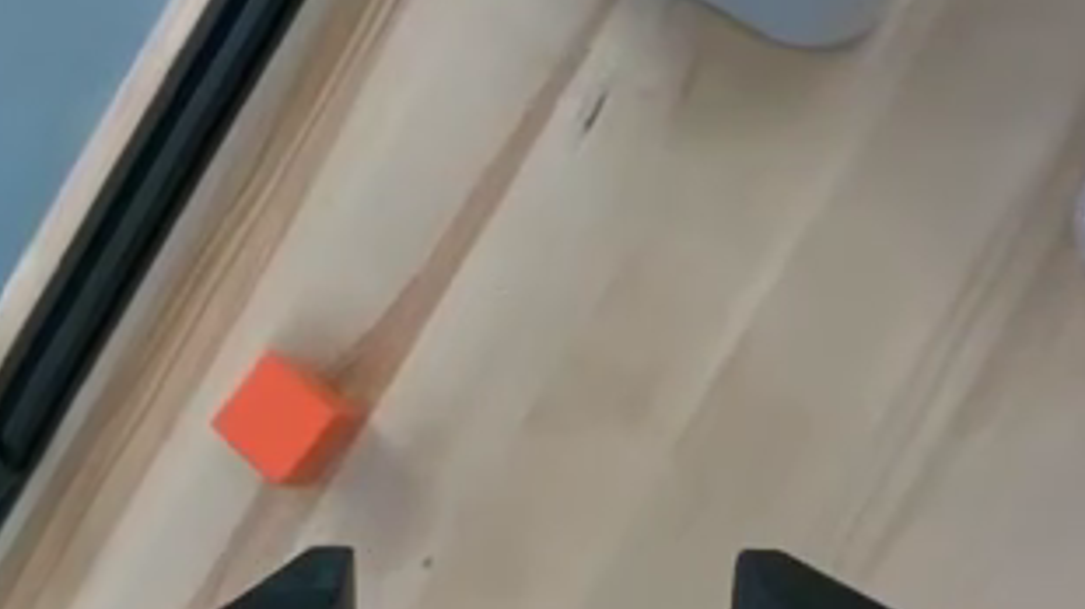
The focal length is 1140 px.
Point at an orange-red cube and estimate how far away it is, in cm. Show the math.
Position in the image: (281, 418)
Opposite edges: (236, 388), (337, 458)
Size in pixels = √((337 − 236)² + (458 − 388)²) = 123 px
True size ≈ 3.8 cm
Distance = focal length × true size ÷ size in pixels = 1140 × 3.8 ÷ 123 = 35.2 cm
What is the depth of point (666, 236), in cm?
35.5
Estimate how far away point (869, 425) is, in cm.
33.9
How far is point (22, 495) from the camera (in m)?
0.397
